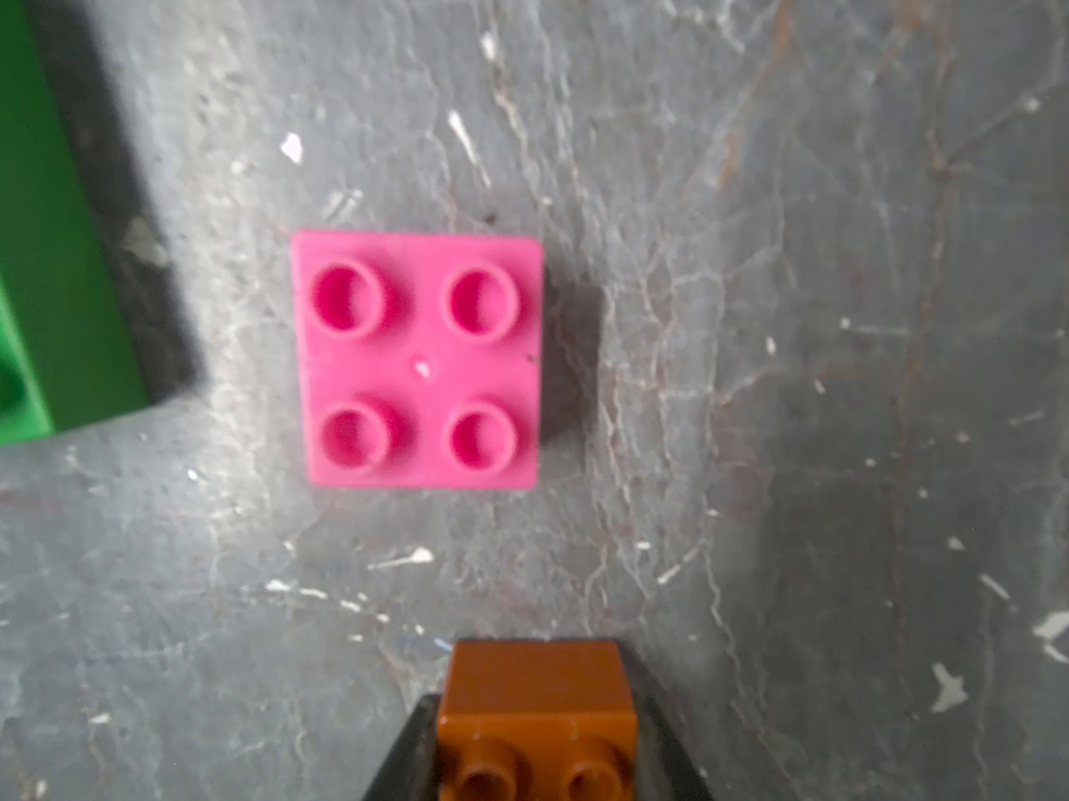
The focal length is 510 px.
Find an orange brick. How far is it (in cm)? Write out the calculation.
Position in the image: (539, 718)
Edges: (437, 729), (636, 729)
Apparent size = 636 - 437 = 199 px
True size: about 3.2 cm
Depth = focal length * true size / apparent size = 510 * 3.2 / 199 = 8.2 cm
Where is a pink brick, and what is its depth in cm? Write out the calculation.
Position in the image: (417, 311)
Edges: (298, 358), (540, 364)
Apparent size = sqrt((540 - 298)^2 + (364 - 358)^2) = 242 px
True size: about 3.1 cm
Depth = focal length * true size / apparent size = 510 * 3.1 / 242 = 6.5 cm
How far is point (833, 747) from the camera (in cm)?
10.7
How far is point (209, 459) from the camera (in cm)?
8.8
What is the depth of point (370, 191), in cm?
8.0
